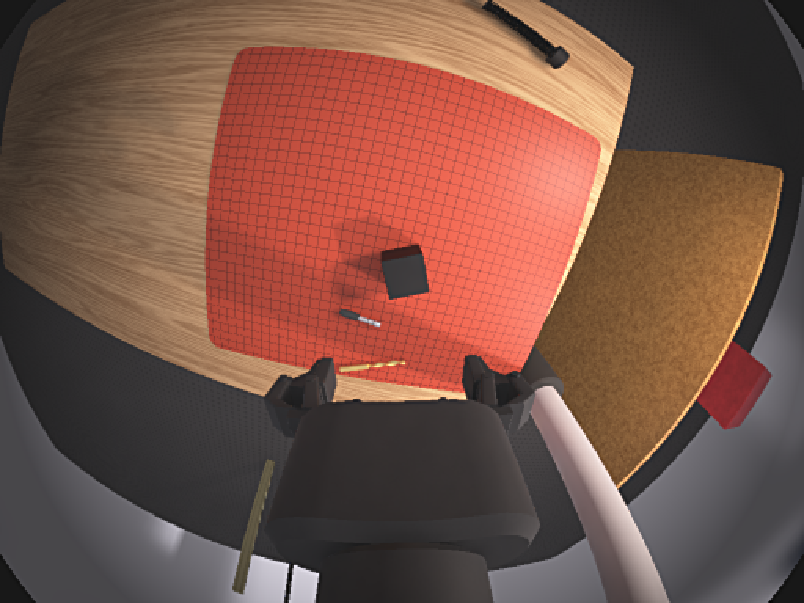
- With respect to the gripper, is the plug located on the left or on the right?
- Left
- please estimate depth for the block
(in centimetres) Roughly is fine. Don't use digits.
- Thirty-one centimetres
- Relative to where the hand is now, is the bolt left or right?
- Right
